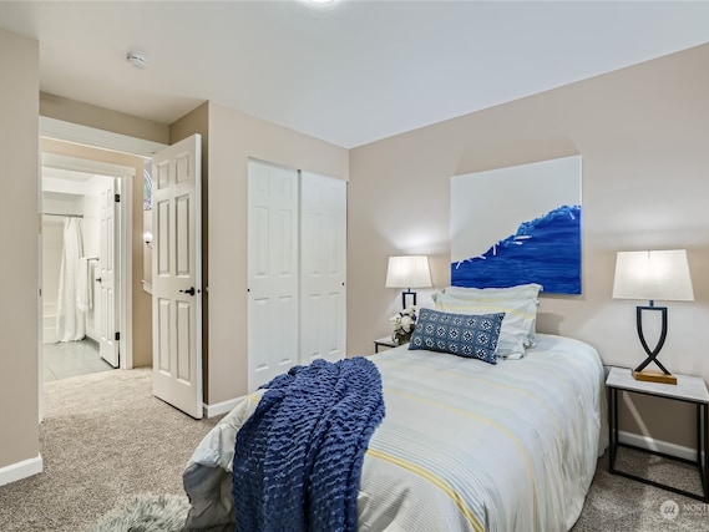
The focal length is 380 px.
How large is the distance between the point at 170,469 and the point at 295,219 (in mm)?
2249

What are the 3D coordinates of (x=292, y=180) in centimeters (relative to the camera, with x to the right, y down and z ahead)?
(-60, -82, 361)

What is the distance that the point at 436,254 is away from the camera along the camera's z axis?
338 centimetres

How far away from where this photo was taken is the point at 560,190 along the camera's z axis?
2666 mm

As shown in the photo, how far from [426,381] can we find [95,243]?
534 cm

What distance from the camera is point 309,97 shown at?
2880mm

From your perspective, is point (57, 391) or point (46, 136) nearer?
point (46, 136)

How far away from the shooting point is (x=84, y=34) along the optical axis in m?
2.09

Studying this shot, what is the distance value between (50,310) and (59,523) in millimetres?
5356

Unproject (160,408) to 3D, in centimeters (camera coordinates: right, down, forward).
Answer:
(-158, 116, 307)

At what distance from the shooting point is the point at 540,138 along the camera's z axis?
2793 mm

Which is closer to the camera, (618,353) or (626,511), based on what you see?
(626,511)

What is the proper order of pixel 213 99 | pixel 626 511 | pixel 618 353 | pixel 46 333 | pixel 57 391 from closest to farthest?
pixel 626 511, pixel 618 353, pixel 213 99, pixel 57 391, pixel 46 333

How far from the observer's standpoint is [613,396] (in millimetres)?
2139

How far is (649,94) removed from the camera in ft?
7.70

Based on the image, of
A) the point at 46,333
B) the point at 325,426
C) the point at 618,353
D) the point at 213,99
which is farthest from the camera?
the point at 46,333

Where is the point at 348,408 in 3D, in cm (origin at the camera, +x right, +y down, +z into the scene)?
(-2, 50, 133)

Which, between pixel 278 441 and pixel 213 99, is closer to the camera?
pixel 278 441

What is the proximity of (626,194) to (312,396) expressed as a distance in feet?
7.71

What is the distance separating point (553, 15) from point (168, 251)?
3.06 metres

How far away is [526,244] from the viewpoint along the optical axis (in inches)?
111

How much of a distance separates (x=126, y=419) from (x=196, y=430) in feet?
2.05

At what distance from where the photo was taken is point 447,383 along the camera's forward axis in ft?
5.50
